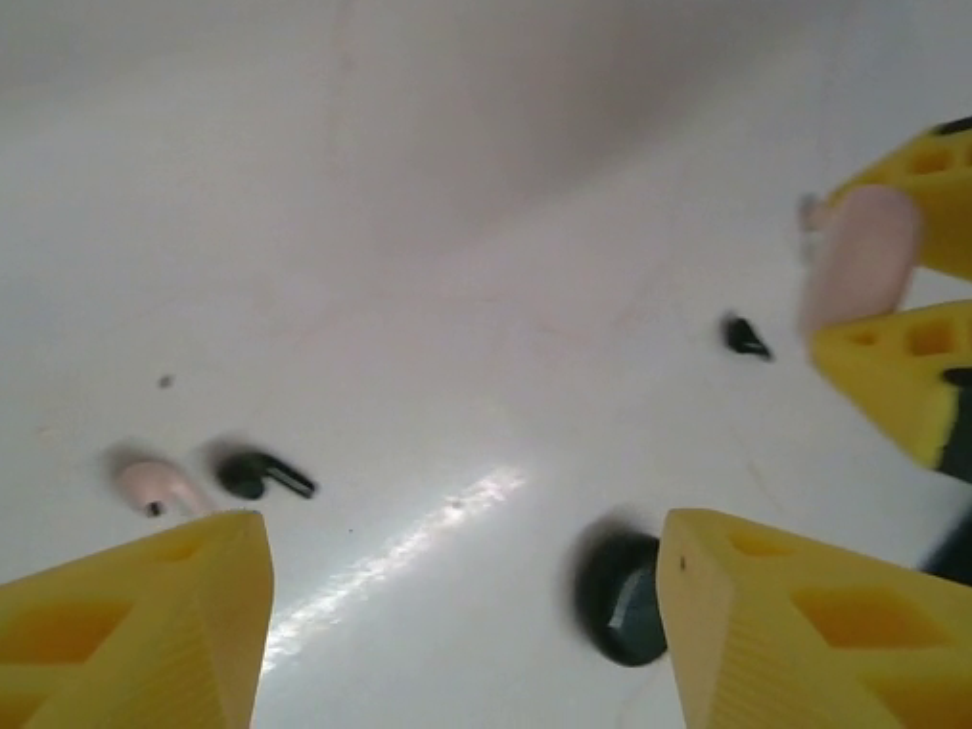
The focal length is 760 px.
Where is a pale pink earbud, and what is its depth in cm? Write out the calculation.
Location: (152, 484)
Edges: (117, 489), (198, 489)
Size in pixels = 198 - 117 = 81 px
True size: about 2.2 cm
Depth = focal length * true size / size in pixels = 760 * 2.2 / 81 = 20.6 cm
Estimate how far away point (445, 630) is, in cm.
26.3
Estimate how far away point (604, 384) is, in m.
0.305
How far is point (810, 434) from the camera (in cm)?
37.3
